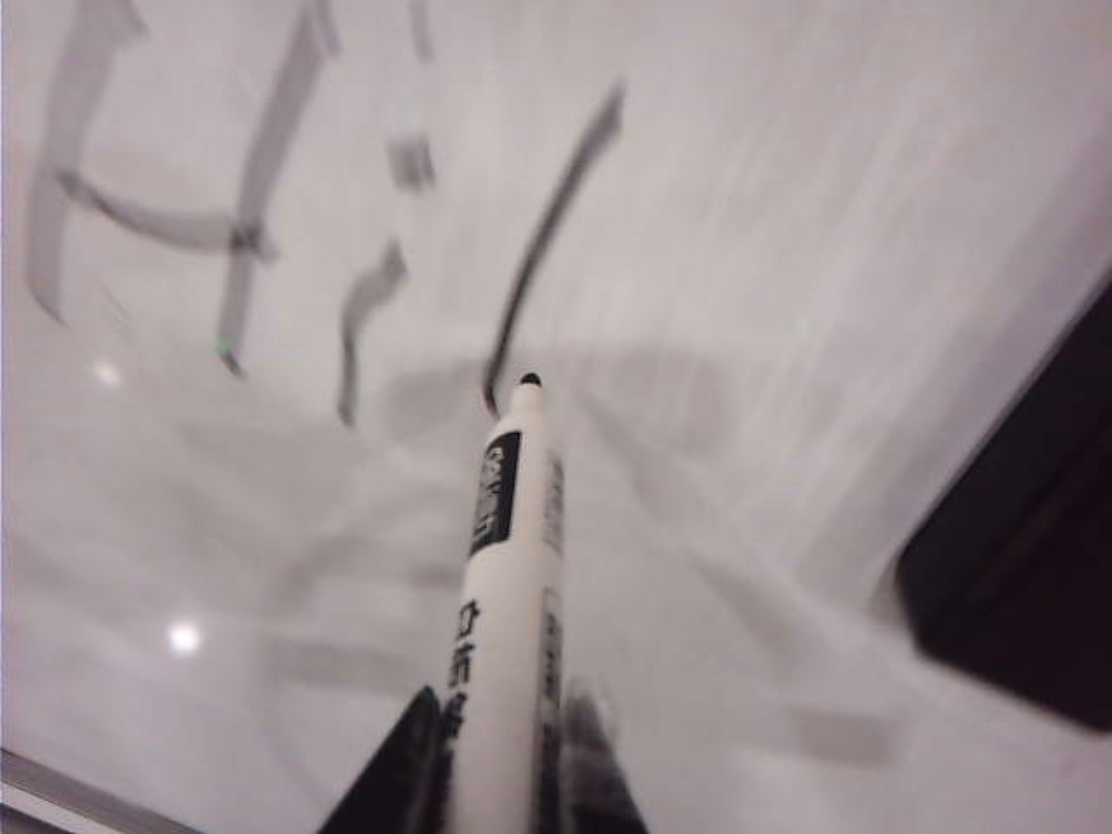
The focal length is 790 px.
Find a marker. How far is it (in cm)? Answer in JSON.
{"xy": [499, 760], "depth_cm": 8.7}
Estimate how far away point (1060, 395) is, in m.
0.16
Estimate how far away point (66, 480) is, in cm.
23.4
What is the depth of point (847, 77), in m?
0.15
